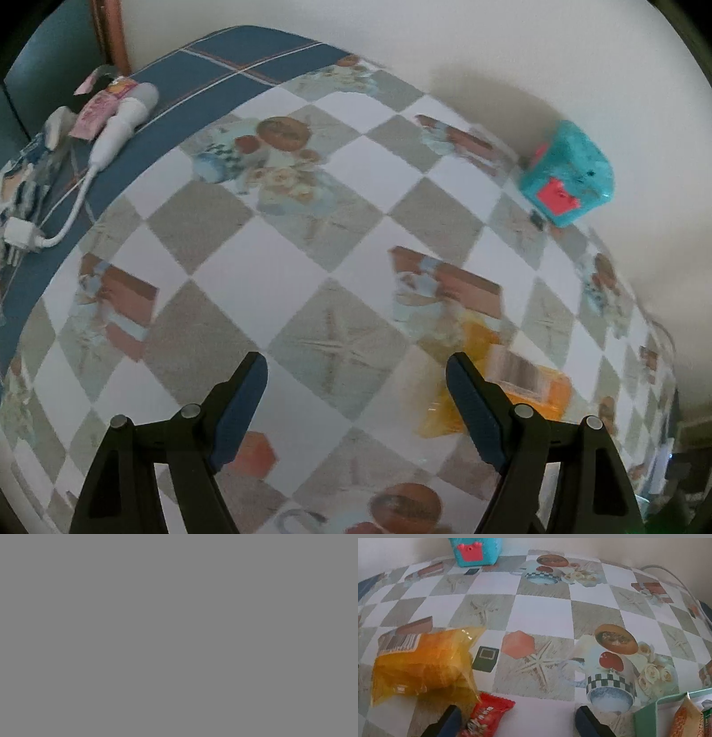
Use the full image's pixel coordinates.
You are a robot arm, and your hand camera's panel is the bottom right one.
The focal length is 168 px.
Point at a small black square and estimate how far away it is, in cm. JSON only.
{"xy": [486, 658], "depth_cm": 14.6}
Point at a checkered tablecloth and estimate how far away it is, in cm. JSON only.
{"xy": [541, 621], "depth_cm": 16.6}
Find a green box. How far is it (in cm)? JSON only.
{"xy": [647, 722], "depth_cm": 8.8}
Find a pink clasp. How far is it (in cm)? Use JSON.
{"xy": [471, 553], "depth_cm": 21.9}
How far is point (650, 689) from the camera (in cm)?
12.1
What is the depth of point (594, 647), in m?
0.147
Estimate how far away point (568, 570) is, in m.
0.225
